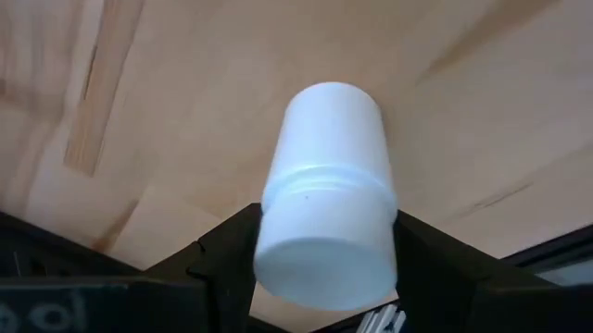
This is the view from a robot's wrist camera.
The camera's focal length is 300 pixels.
**What lateral correction lines the TCP up with the small white cylindrical pill bottle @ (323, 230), in m? Tell me briefly.**
Probably 0.004 m to the left.

